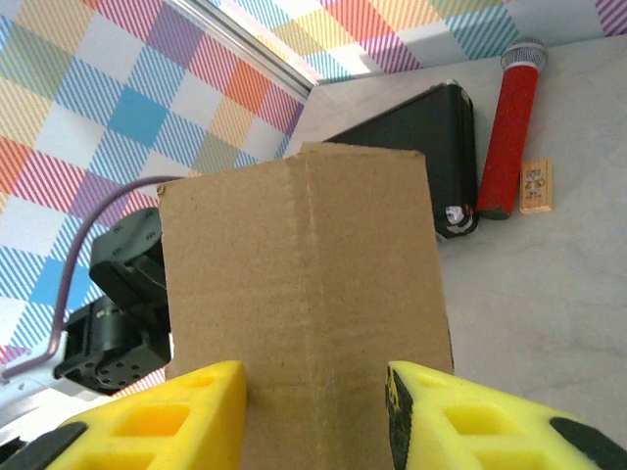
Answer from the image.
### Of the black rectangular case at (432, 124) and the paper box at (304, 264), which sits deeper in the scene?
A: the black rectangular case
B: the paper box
A: the black rectangular case

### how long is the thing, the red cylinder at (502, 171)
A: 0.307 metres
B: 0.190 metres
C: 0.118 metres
B: 0.190 metres

